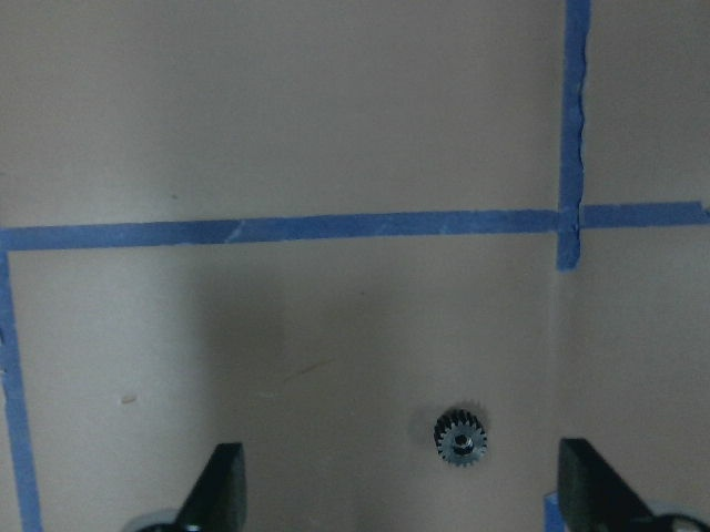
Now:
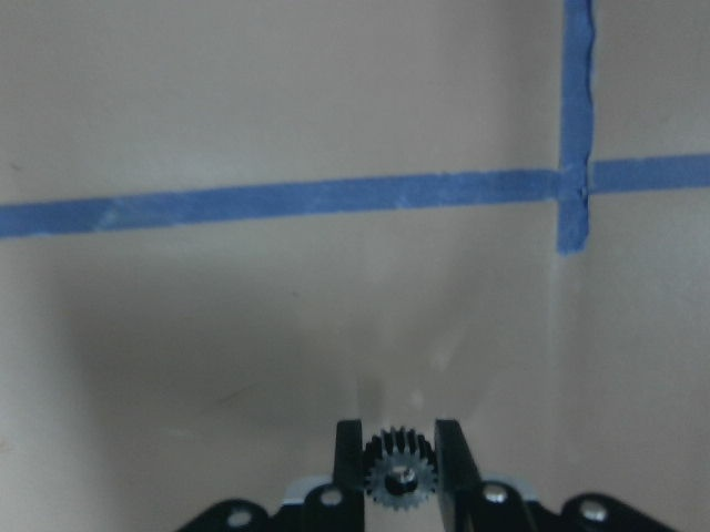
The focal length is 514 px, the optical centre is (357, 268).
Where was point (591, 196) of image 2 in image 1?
[582, 230]
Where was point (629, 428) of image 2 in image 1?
[611, 407]
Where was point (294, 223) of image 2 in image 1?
[366, 242]
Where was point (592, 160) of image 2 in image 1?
[583, 204]
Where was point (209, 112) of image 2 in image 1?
[311, 163]
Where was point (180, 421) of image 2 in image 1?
[271, 386]
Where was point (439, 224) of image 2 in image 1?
[470, 246]
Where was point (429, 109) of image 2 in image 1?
[466, 165]
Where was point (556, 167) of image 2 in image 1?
[556, 209]
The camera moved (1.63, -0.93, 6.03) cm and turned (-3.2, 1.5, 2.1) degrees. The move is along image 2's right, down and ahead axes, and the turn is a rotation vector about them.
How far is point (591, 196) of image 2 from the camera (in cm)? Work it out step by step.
Same point in image 1: (582, 230)
Lens distortion: small
Without the rotation = (582, 230) rotated by (3.2, -1.5, -2.1) degrees = (565, 194)
Shift in x = 565 - 591 = -26 px
Pixels from centre = 565 - 357 = 208 px
Depth = (focal length * move right - pixels from centre * move ahead) / shift = (514 * 1.63 - 208 * 6.03) / (-26) = (837.82 - 1254.24) / (-26) = -416.42 / (-26) = 16.0 cm
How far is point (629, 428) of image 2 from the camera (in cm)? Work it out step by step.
Same point in image 1: (611, 407)
Lens distortion: small
Without the rotation = (611, 407) rotated by (3.2, -1.5, -2.1) degrees = (596, 366)
Shift in y = 366 - 428 = -62 px
Pixels from centre = 366 - 268 = 98 px
Depth = (focal length * move down - pixels from centre * move ahead) / shift = (514 * (-0.93) - 98 * 6.03) / (-62) = (-478.02 - 590.94) / (-62) = -1068.96 / (-62) = 17.2 cm
